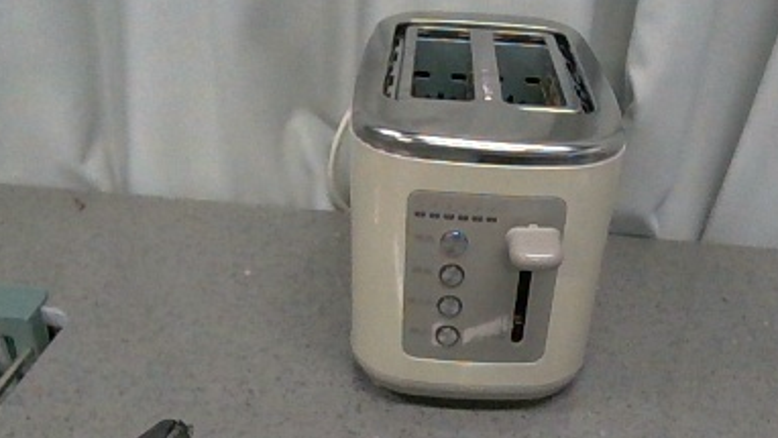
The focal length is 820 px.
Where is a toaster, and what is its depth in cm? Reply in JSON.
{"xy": [483, 115], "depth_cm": 43.2}
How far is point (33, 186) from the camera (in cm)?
75.2
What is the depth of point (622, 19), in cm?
63.5
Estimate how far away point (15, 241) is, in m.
0.67
